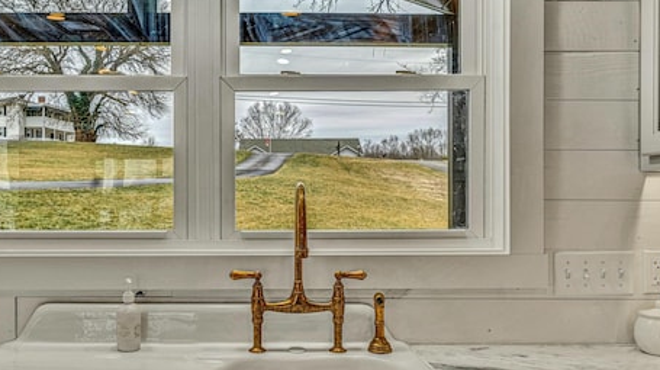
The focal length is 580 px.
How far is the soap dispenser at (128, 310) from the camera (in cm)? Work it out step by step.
Edge pixels: (129, 278), (128, 352)
Physical span ≈ 18.4 cm
Span in pixels = √((129 − 128)² + (352 − 278)²) = 74 px
Distance = focal length × physical span / span in pixels = 580 × 18.4 / 74 = 144.2 cm
